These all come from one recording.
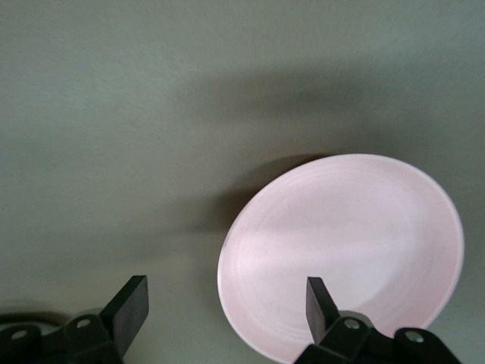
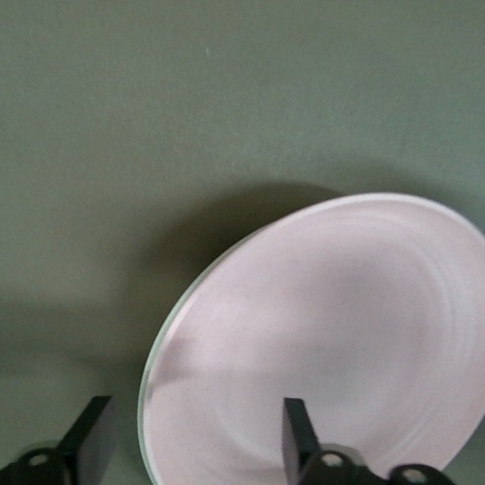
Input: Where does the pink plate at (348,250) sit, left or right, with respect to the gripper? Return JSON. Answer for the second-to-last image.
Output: {"value": "right"}
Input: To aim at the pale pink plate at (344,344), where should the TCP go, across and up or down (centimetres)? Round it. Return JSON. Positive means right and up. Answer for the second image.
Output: {"right_cm": 7, "up_cm": 2}
